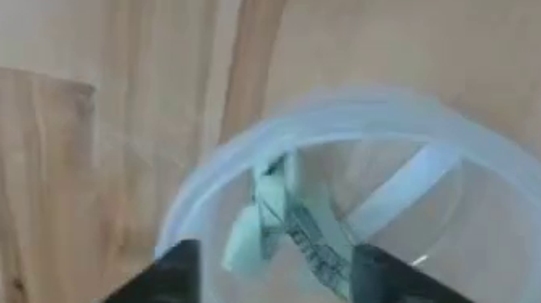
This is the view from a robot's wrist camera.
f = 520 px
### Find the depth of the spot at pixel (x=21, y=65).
Approximately 16.3 cm.

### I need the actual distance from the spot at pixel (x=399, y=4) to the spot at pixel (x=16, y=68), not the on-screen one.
It comes to 11.8 cm.

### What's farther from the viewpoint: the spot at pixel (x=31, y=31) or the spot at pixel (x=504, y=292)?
The spot at pixel (x=504, y=292) is farther.

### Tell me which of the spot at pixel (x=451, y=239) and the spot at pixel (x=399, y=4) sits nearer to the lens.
The spot at pixel (x=399, y=4), I think.

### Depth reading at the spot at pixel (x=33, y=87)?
The spot at pixel (x=33, y=87) sits about 16.7 cm away.

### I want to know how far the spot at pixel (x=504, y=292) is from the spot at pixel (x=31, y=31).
About 17.8 cm, straight-line.

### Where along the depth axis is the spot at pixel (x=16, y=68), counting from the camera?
I'd say 16.4 cm.

